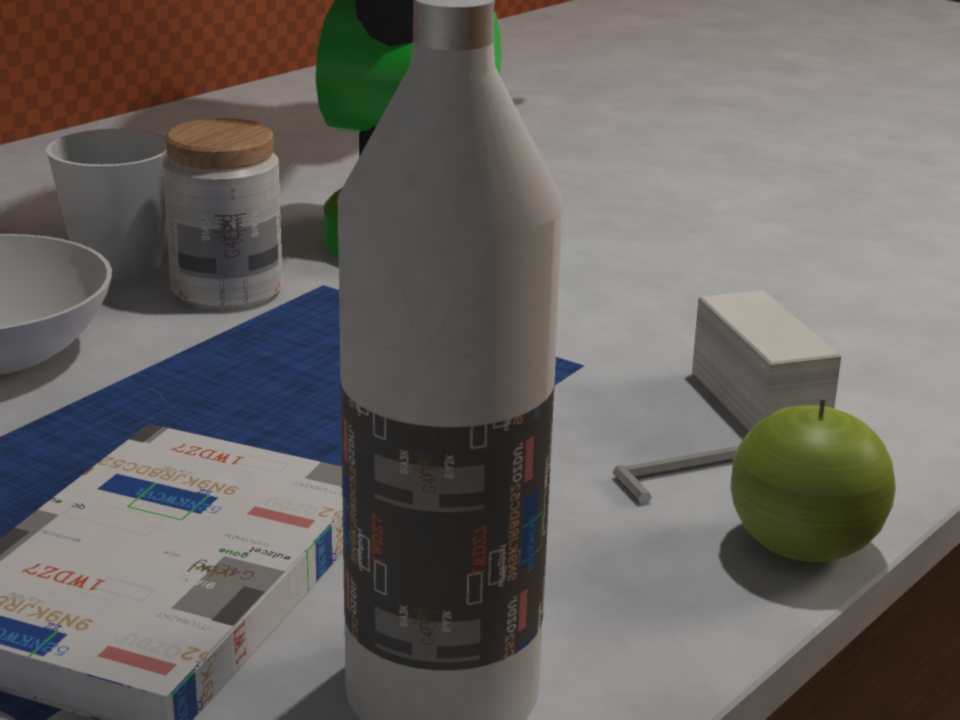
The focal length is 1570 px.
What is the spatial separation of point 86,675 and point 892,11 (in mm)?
1593

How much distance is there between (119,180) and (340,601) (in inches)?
17.44

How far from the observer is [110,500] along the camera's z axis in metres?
0.805

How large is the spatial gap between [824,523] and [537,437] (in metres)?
0.209

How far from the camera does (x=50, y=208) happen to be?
1.265 meters

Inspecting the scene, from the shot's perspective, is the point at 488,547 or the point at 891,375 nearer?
the point at 488,547

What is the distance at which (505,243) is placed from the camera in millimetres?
580

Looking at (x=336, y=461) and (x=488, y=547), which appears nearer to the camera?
(x=488, y=547)

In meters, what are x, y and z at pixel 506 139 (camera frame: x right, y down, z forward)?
(0.010, -0.082, 0.584)

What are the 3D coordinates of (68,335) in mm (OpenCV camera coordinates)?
(-255, -15, 972)

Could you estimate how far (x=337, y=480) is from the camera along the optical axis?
0.829m

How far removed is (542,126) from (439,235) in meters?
0.948

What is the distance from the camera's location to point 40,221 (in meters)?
1.237

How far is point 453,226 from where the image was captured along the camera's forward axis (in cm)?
57.4

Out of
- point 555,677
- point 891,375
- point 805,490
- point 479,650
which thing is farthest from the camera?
point 891,375

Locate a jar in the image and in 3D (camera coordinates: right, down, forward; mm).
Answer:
(223, 213), at (-172, -98, 1052)

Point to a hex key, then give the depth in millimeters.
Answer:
(667,467), 890 millimeters

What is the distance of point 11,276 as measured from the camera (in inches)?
41.98

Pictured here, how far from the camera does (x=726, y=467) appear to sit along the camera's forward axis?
90.2 cm
